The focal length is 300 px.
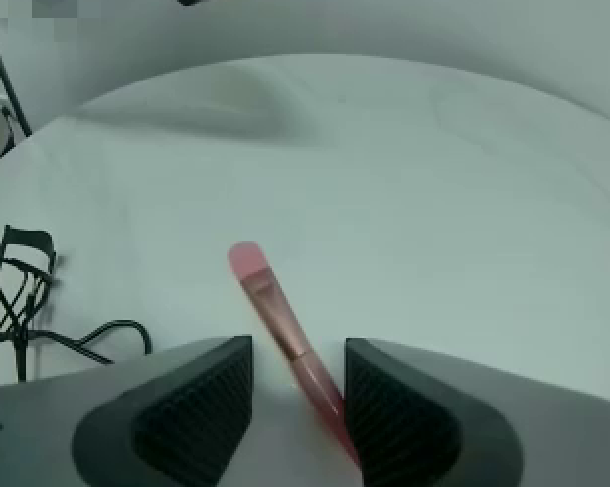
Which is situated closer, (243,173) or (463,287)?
(463,287)

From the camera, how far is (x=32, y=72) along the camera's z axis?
1.071 ft

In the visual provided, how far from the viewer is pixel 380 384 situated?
88 mm

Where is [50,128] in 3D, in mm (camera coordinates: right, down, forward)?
(-191, -79, 174)

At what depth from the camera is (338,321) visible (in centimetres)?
12.9

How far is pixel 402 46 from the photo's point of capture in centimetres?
30.5

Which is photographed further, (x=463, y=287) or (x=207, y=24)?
(x=207, y=24)

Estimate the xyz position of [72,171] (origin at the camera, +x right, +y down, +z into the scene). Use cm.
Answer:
(-14.4, -4.0, 15.5)

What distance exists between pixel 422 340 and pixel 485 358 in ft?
0.103

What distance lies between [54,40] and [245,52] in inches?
12.01

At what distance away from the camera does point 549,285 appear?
14.4 centimetres

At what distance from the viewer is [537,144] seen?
0.216m

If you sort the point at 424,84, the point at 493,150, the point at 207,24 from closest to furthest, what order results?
the point at 493,150
the point at 424,84
the point at 207,24

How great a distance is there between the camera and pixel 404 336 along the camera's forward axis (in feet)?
0.417

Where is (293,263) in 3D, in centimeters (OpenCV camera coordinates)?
(-0.6, 0.9, 14.1)

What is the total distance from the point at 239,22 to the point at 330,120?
271 millimetres

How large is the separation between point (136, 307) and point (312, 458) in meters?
0.092

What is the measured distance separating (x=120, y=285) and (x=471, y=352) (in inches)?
6.25

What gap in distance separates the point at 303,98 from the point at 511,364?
21.6 centimetres

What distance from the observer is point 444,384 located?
73mm

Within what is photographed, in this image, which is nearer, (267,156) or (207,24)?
(267,156)

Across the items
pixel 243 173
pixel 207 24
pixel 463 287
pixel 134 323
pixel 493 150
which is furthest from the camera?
pixel 207 24

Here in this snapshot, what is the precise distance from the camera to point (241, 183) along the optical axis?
16.3cm
